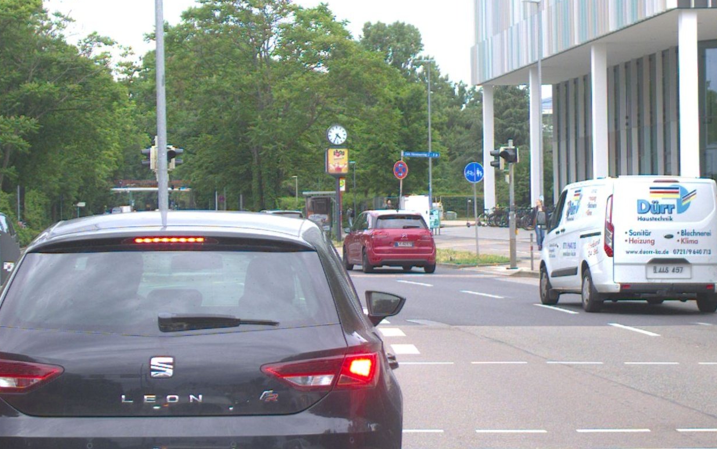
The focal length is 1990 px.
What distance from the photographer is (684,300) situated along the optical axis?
28492 mm

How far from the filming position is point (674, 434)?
1294 cm

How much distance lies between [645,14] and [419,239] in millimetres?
30254

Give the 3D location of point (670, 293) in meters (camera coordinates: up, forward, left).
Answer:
(-0.95, 27.95, -4.36)

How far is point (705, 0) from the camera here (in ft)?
231

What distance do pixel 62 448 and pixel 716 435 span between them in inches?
273

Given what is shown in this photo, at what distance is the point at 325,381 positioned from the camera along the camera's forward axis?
271 inches

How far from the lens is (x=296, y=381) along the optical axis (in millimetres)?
6855

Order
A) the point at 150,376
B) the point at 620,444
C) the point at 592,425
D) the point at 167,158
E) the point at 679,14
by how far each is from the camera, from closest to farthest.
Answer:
1. the point at 150,376
2. the point at 620,444
3. the point at 592,425
4. the point at 167,158
5. the point at 679,14

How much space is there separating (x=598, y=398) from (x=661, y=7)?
60.3 meters

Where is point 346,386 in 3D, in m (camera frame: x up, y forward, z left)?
(-0.58, 7.12, 0.05)

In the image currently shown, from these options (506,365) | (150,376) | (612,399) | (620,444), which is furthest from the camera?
(506,365)

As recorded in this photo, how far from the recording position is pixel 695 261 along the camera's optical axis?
92.2 feet

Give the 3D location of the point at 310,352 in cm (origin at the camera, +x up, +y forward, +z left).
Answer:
(-45, 698, 17)

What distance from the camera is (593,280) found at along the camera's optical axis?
3003 centimetres

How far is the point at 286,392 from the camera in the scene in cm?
695

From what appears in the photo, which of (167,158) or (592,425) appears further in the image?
(167,158)

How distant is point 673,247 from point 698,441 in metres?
15.6

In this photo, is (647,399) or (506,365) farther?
(506,365)

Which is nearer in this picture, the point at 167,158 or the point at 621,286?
the point at 621,286

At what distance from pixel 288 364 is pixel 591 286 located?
76.6 ft

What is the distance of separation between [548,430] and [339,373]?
6.46 meters

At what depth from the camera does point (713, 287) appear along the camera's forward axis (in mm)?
27997
